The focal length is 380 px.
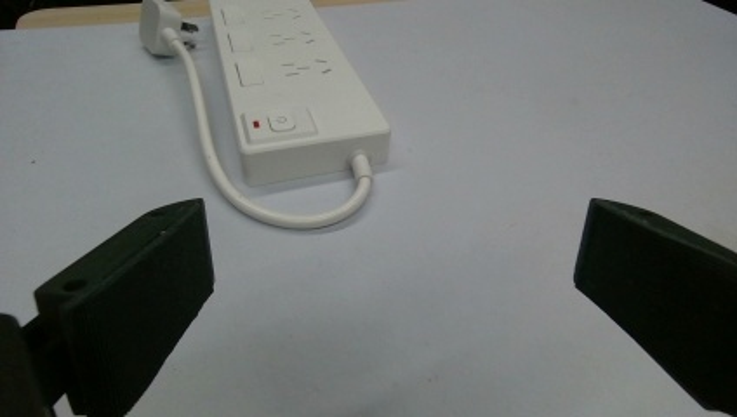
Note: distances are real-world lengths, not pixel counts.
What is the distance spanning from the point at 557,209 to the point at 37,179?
11.43 inches

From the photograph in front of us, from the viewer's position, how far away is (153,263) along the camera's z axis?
6.9 cm

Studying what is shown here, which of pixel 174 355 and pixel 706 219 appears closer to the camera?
pixel 174 355

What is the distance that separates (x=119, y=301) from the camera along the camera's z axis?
0.200 ft

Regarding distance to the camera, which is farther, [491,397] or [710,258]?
[491,397]

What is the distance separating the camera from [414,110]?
27.5 cm

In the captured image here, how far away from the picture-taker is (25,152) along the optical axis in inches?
8.38

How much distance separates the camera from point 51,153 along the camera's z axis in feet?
0.703

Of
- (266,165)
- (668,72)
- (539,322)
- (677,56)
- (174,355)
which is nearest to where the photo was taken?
(174,355)

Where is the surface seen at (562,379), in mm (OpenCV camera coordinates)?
(81, 71, 157)

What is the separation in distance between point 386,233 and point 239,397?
0.100 meters

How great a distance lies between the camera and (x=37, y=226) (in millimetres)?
181

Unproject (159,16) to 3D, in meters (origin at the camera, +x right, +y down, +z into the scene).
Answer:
(-0.152, -0.139, 0.271)

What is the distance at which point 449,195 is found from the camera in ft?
0.726

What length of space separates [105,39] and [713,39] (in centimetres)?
63.1

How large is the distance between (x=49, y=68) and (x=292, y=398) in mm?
292

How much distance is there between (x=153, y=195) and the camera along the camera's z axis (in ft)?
0.659

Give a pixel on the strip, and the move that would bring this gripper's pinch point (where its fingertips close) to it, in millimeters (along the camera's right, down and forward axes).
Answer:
[296,79], offset (-57, -86, 133)
